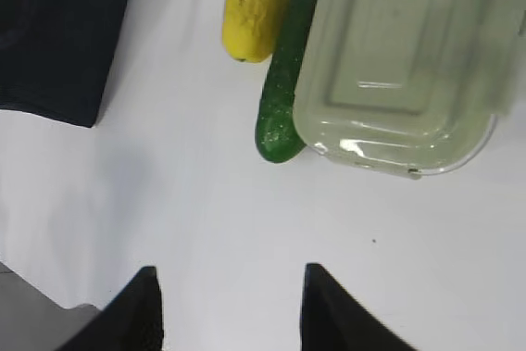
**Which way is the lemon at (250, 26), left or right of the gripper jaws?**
right

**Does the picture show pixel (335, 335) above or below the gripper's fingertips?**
below

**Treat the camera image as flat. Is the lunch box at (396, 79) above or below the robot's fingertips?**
above

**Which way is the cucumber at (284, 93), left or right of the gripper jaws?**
right

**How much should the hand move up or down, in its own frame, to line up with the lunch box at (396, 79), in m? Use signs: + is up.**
0.036

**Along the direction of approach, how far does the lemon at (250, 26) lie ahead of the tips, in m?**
0.231

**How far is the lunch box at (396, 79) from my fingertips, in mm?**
151

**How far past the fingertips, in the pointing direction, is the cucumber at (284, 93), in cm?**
19.1

